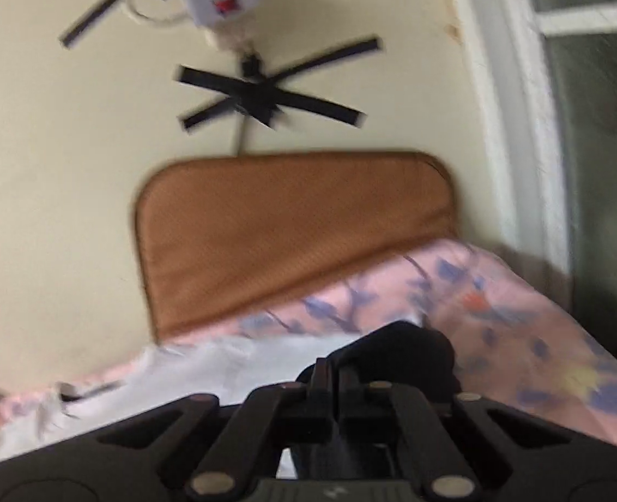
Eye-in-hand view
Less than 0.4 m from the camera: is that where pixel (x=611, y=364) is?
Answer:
yes
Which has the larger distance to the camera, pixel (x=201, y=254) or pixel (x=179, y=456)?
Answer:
pixel (x=201, y=254)
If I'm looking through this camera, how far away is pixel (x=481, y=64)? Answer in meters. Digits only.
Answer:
0.383
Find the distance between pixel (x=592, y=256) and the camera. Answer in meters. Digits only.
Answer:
0.379
